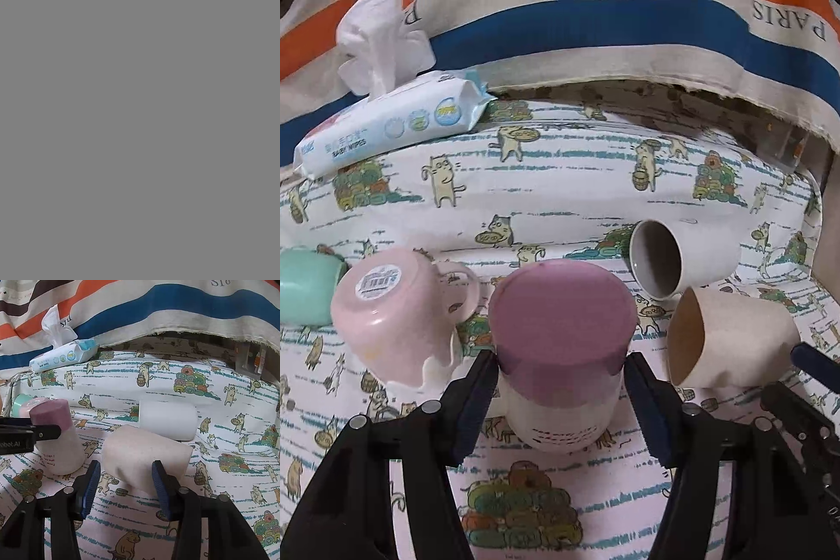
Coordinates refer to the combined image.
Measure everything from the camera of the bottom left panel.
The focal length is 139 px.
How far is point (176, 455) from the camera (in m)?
0.14
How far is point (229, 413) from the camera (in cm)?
26.5
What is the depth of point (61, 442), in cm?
18.1
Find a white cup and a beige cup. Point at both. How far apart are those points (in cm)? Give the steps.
White cup: at (168, 420), depth: about 23.6 cm
Beige cup: at (145, 456), depth: about 14.8 cm
Gap in the image plane: about 7.0 cm
Depth gap = 23.6 - 14.8 = 8.8 cm
Total distance = sqrt(gap in the image plane^2 + depth gap^2) = sqrt(7.0^2 + 8.8^2) = 11.2 cm
